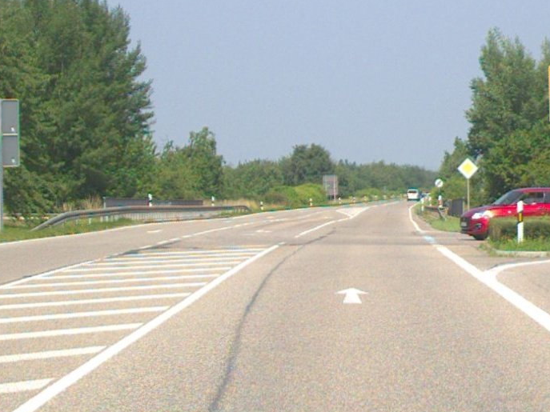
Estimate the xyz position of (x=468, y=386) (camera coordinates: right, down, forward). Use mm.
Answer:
(1379, 1281, 19490)

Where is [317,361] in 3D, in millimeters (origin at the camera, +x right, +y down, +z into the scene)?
(346, 1256, 22331)

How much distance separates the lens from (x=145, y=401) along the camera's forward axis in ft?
60.1

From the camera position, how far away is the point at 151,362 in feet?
72.7

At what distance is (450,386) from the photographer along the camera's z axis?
19.5 m

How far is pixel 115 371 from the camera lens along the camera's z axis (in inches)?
830

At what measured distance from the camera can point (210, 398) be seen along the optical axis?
1853 cm

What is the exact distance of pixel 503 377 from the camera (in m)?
20.5

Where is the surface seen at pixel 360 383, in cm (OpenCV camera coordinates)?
(62, 128, 1992)

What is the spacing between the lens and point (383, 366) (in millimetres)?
21895

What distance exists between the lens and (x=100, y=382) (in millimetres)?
19988

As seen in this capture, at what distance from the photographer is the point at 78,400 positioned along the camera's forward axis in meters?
18.4
